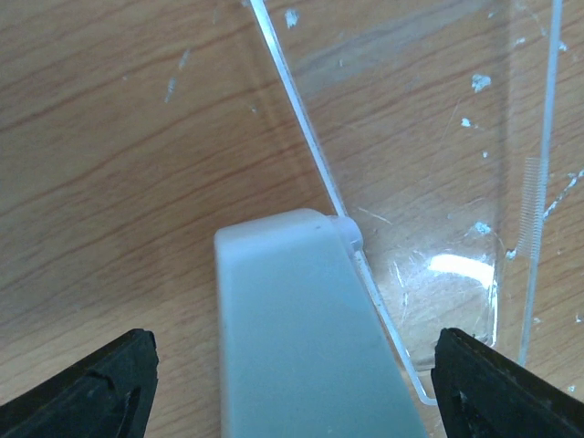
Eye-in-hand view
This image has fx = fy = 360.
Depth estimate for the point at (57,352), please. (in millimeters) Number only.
113

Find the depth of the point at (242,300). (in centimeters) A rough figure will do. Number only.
9

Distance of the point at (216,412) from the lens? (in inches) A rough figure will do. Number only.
5

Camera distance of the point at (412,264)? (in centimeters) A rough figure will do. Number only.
12

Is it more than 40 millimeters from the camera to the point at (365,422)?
Yes.

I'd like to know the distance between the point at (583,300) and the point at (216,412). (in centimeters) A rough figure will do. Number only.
14

